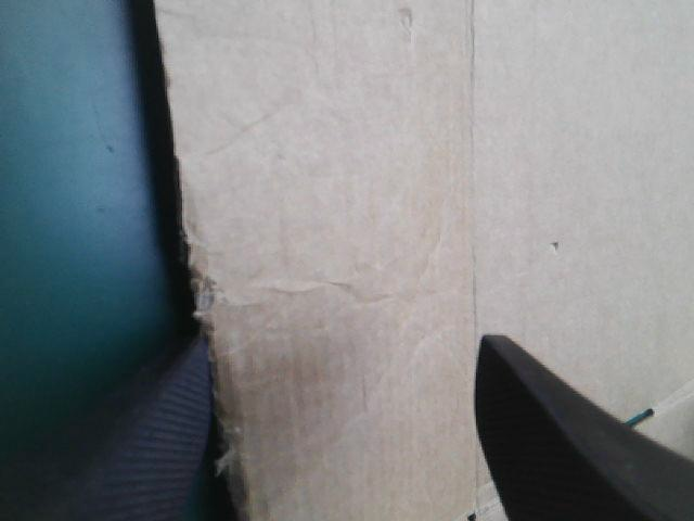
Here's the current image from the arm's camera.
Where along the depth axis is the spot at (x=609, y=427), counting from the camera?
8.1 cm
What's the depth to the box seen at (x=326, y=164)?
13.6 cm
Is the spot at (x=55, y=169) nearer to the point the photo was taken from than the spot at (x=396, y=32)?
Yes
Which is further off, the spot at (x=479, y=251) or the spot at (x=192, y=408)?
The spot at (x=479, y=251)
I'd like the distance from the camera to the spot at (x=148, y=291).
11.5 cm
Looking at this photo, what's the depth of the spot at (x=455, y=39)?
15.6 cm
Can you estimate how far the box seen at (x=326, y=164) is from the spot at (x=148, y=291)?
5.2 cm
